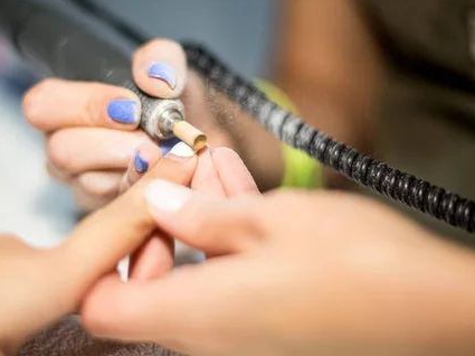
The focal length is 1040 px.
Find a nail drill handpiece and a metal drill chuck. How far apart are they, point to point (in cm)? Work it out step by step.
Nail drill handpiece: at (84, 59), depth ~ 48.4 cm
Metal drill chuck: at (161, 116), depth ~ 41.5 cm
Gap across the image ~ 4.7 cm
Depth gap = 48.4 - 41.5 = 6.9 cm
Total distance = sqrt(gap across the image**2 + depth gap**2) = sqrt(4.7**2 + 6.9**2) = 8.3 cm
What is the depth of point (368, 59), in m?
0.637
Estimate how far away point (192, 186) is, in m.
0.382
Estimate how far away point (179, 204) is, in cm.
37.2
